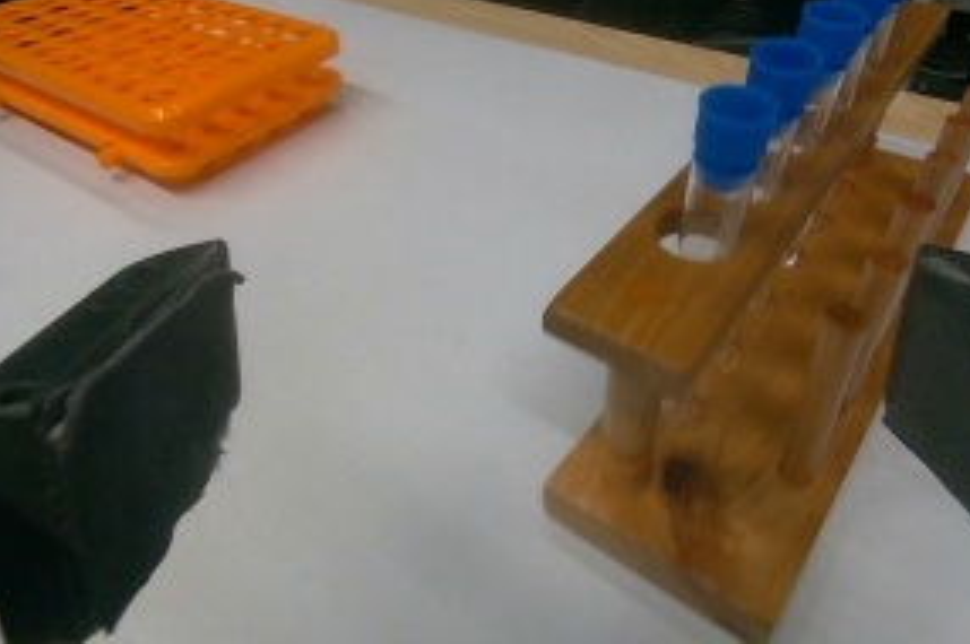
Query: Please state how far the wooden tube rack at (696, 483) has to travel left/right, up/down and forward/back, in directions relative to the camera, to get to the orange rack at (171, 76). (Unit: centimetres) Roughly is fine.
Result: Left 22 cm; up 15 cm; forward 17 cm
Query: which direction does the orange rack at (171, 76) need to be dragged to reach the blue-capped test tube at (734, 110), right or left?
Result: Right
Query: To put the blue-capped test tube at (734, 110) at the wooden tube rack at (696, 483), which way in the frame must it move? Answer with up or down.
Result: Down
